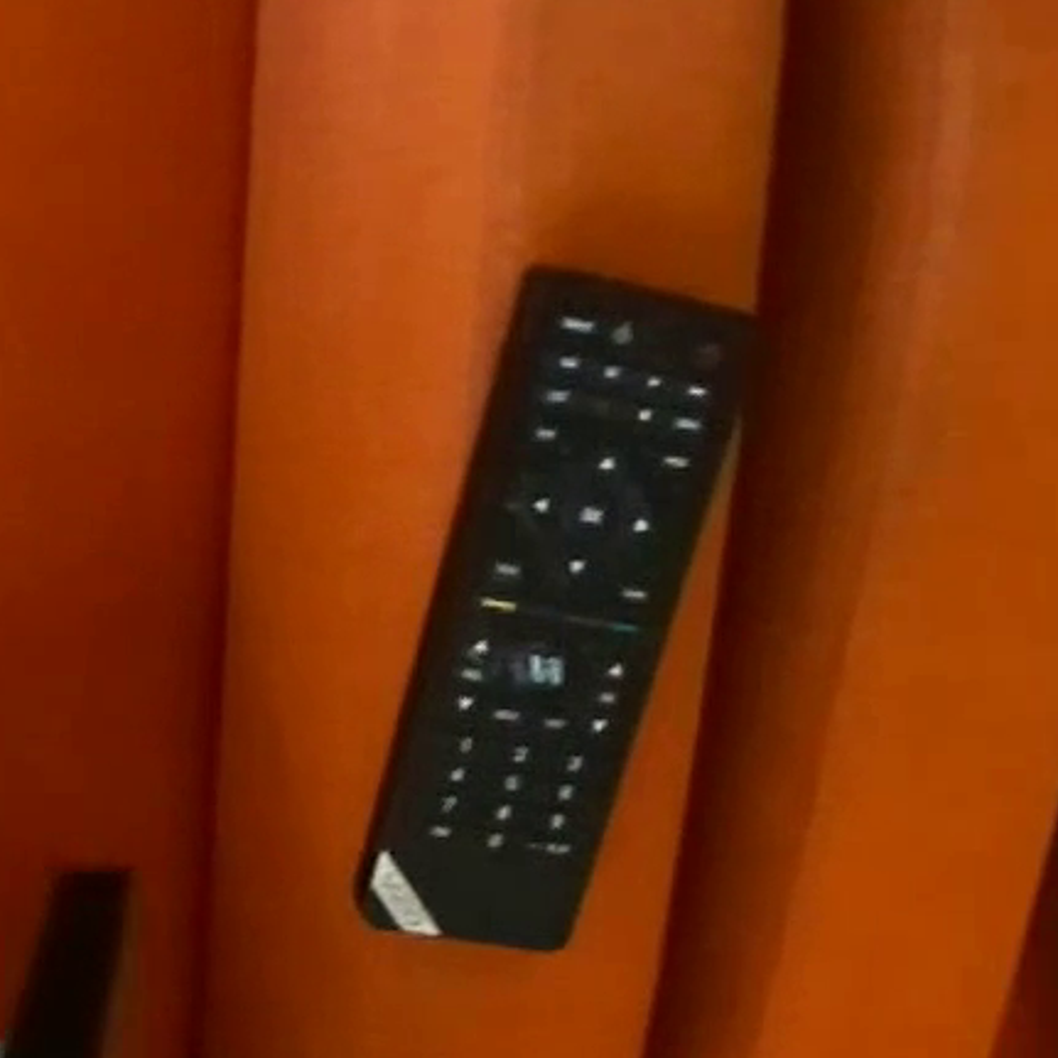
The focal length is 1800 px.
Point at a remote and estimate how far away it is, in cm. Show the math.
Position in the image: (624, 359)
Endpoints: (460, 938), (643, 291)
Size in the image = sqrt((643 - 460)**2 + (938 - 291)**2) = 672 px
True size ~ 16.0 cm
Depth = focal length * true size / size in the image = 1800 * 16.0 / 672 = 42.9 cm
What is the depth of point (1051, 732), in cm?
48.5
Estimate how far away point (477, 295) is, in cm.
41.5
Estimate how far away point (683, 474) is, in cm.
41.6
